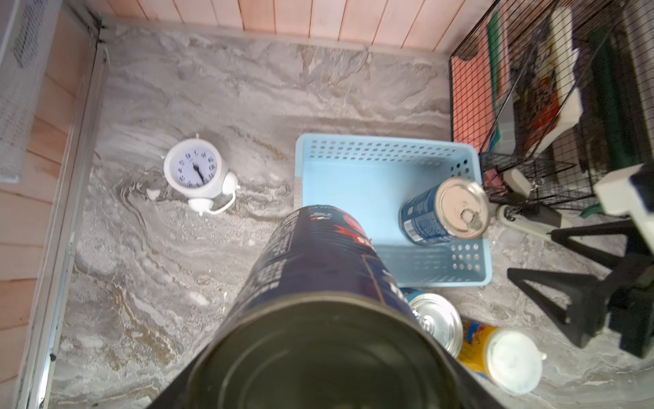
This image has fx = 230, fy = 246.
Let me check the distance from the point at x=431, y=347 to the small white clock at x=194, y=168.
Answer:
38.9 cm
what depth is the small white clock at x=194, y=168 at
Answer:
36.4 cm
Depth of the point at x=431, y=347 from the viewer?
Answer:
6.9 cm
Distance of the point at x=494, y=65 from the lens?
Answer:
36.0 cm
